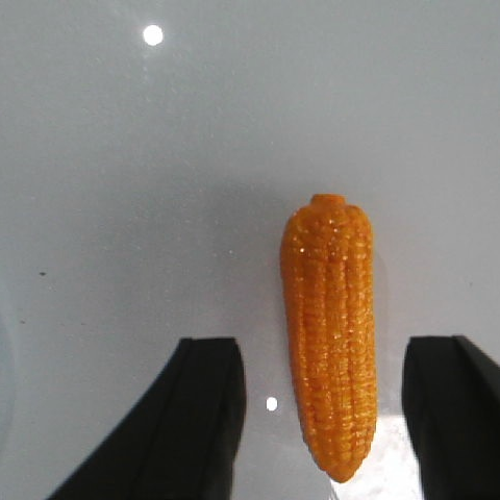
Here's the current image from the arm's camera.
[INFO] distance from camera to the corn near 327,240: 24.0 centimeters
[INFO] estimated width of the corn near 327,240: 4.0 centimeters
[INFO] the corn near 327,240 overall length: 13.8 centimeters
